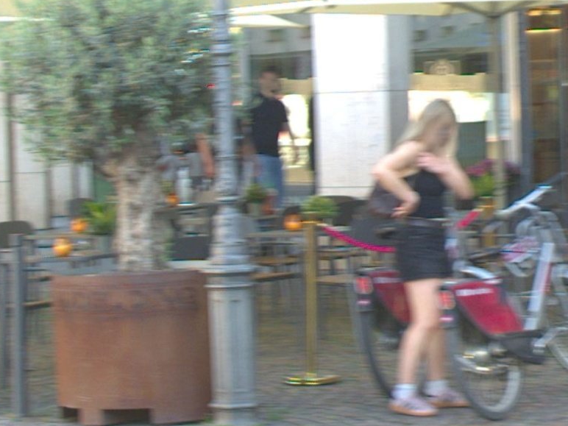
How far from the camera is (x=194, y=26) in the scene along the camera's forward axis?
12.5m

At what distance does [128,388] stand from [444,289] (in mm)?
1655

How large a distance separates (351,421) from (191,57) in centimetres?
196

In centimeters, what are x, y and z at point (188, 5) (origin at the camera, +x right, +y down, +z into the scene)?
(-47, -102, 1244)

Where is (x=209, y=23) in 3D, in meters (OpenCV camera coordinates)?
(-0.37, -0.94, 12.59)

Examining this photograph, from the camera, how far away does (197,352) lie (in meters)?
12.6

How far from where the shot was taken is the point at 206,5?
1246cm

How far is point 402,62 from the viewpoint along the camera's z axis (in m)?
22.7

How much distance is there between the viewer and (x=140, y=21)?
40.9 feet

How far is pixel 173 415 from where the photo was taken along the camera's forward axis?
1293 cm

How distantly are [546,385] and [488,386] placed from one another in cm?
73

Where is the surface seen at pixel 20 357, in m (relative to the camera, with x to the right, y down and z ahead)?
(-1.53, 0.83, 14.73)

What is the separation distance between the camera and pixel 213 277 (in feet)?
41.3

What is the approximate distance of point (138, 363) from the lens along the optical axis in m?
12.6

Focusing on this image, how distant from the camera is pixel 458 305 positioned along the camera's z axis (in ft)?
39.1
